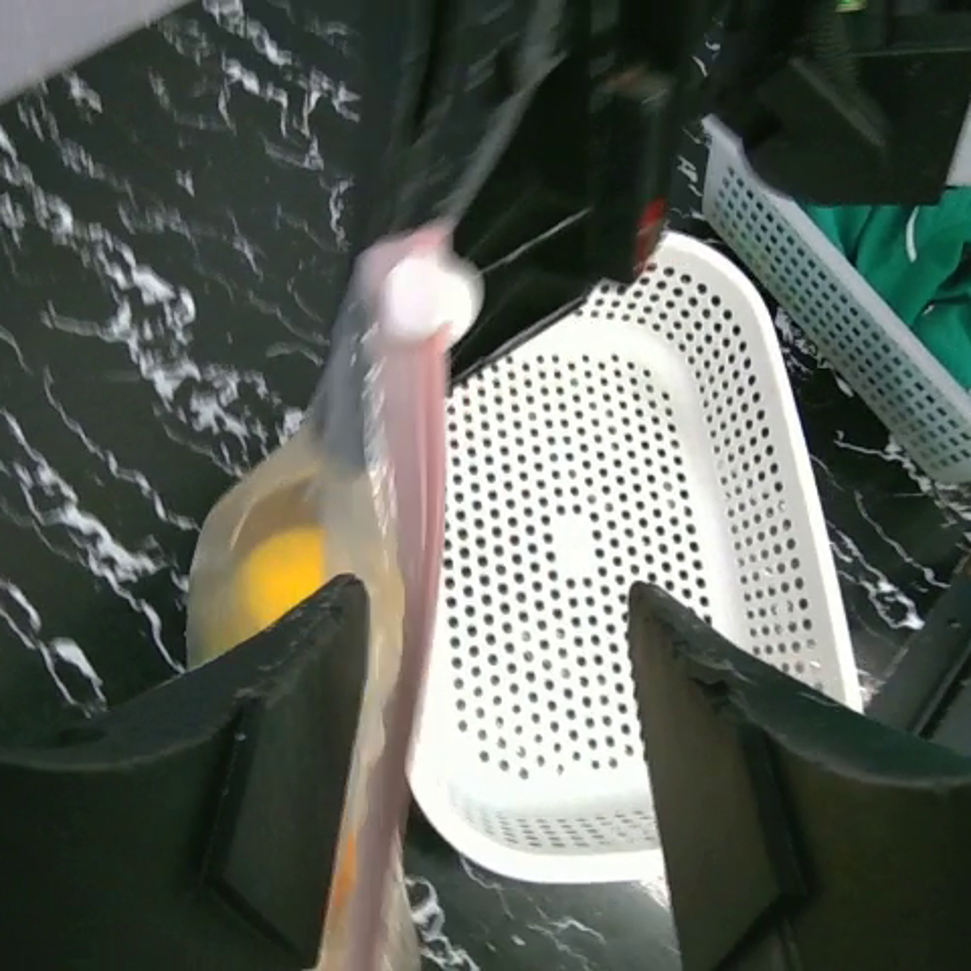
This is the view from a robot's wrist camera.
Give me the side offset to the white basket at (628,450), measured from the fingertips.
3.0 inches right
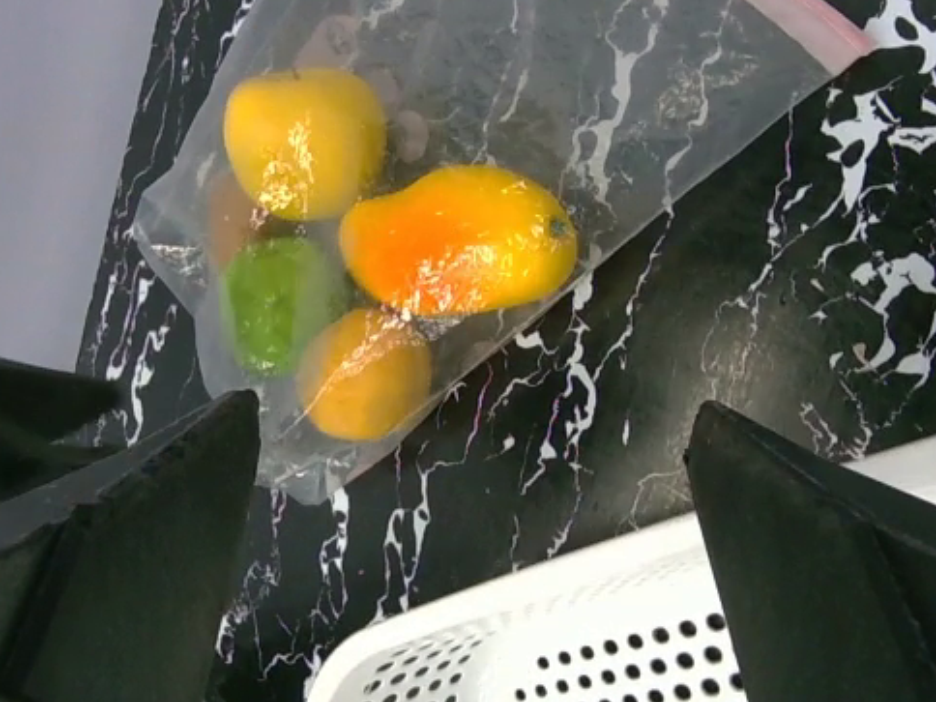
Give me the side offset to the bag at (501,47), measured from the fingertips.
0.6 inches right
